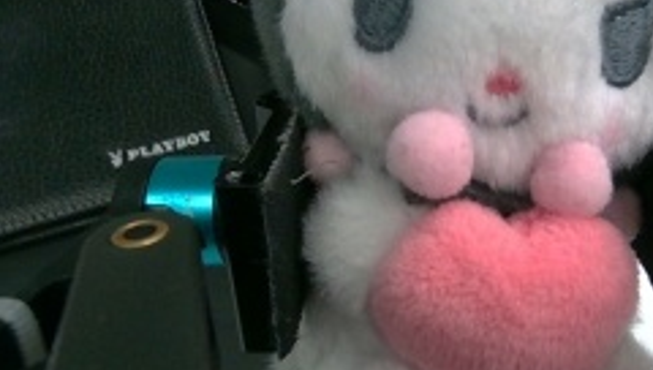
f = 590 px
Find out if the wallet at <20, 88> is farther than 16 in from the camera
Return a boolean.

False

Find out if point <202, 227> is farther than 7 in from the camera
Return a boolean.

False

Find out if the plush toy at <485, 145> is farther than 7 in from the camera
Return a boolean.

False

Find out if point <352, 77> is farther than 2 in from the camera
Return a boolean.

True

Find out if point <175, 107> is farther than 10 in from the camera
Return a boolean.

False

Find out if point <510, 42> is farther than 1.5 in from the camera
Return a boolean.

True

